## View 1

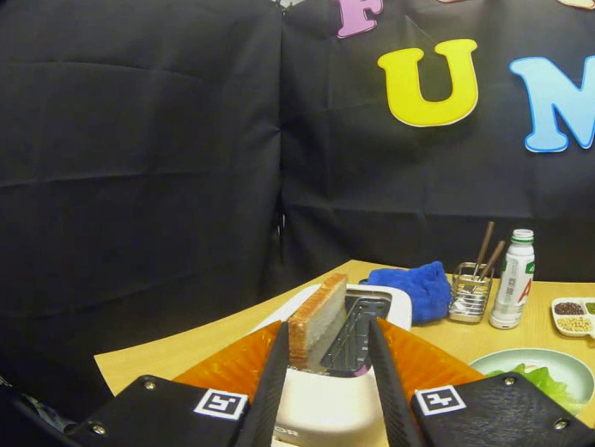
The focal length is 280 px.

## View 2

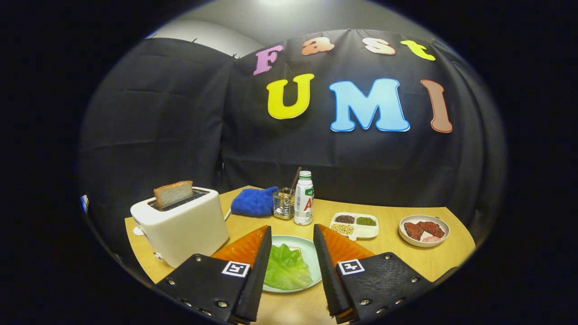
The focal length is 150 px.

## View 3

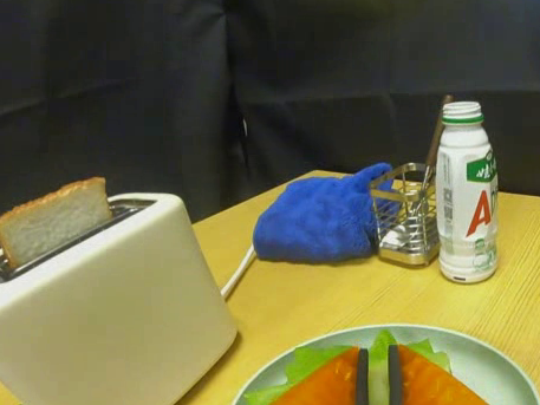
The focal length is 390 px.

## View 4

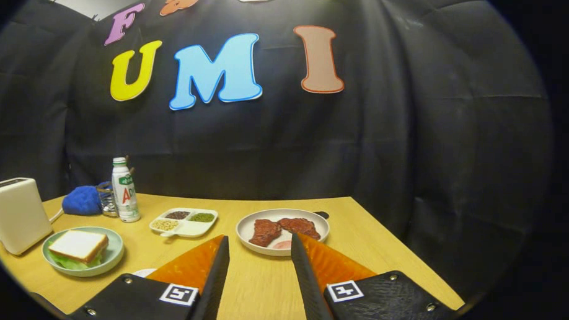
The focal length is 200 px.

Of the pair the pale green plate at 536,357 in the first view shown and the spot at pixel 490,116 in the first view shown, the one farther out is the spot at pixel 490,116 in the first view shown.
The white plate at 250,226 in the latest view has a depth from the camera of 0.453 meters.
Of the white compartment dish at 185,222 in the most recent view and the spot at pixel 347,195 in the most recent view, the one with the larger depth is the spot at pixel 347,195 in the most recent view.
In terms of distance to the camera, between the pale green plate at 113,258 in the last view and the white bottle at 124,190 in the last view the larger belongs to the white bottle.
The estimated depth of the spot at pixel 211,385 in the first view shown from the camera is 0.081 meters.
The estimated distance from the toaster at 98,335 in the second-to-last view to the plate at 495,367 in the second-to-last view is 0.276 meters.
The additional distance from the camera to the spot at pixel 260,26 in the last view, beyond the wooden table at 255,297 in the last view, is 0.387 meters.
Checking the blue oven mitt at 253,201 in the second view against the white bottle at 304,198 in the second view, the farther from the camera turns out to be the blue oven mitt.
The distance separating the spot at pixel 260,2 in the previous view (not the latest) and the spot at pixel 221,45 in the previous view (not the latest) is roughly 0.229 meters.
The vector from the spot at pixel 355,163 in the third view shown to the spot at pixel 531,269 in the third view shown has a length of 0.515 meters.
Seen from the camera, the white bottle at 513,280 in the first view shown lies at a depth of 0.357 meters.
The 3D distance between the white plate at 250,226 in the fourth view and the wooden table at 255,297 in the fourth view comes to 0.239 meters.
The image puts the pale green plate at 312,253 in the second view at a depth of 0.293 meters.
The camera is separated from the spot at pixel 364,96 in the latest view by 0.641 meters.
